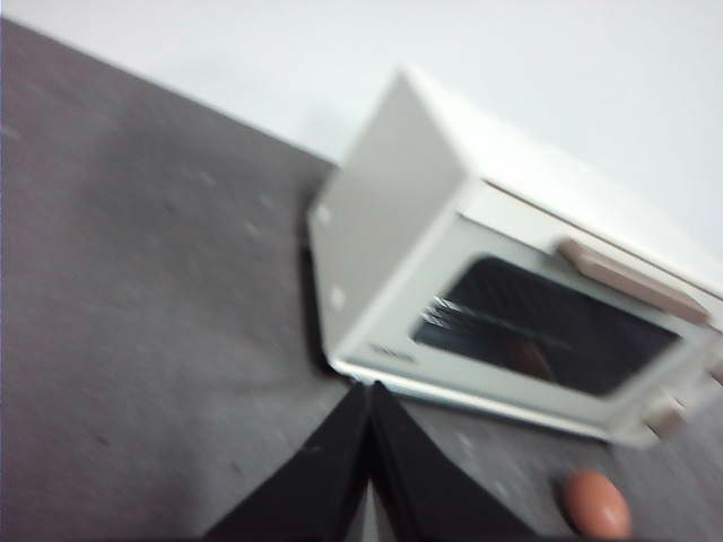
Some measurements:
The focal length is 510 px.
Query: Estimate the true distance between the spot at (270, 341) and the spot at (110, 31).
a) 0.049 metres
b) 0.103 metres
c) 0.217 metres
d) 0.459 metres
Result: d) 0.459 metres
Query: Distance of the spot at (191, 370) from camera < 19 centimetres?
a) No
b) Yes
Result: a) No
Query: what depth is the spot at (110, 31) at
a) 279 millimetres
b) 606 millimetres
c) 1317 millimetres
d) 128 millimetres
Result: b) 606 millimetres
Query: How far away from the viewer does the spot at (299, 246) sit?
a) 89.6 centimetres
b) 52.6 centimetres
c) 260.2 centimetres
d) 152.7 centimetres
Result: b) 52.6 centimetres
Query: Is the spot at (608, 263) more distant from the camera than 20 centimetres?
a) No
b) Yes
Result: b) Yes
